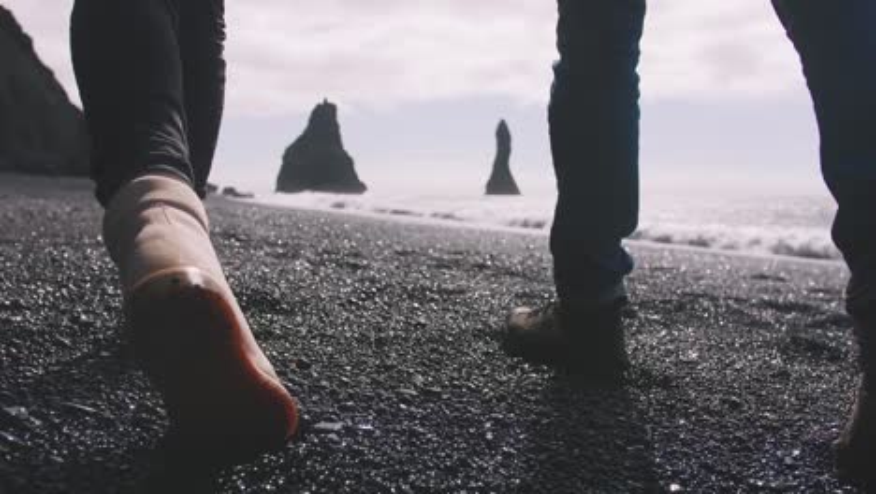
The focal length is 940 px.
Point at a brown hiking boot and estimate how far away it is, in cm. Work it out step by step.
Location: (571, 337)
Endpoints: (506, 326), (624, 345)
Size in pixels = √((624 − 506)² + (345 − 326)²) = 120 px
True size ≈ 22.0 cm
Distance = focal length × true size / size in pixels = 940 × 22.0 / 120 = 172.3 cm
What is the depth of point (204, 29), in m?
1.717
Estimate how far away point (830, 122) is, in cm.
154.4
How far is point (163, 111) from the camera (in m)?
1.537
